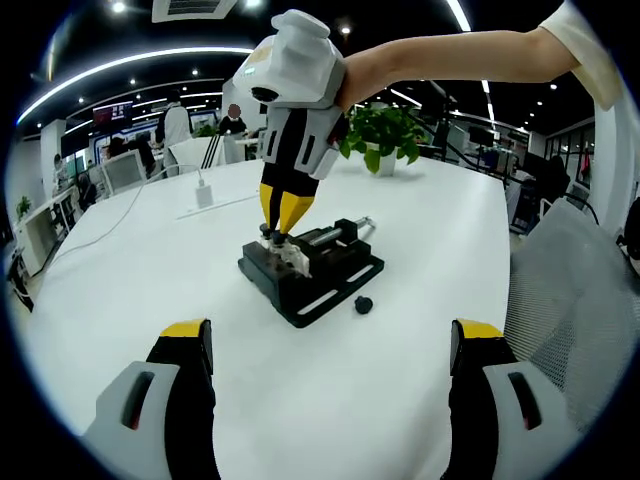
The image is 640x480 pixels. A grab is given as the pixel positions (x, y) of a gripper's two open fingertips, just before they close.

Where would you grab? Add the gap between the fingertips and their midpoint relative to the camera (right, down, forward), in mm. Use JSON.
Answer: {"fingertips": [[338, 306], [385, 307]], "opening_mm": 50, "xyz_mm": [37, 77, 210]}

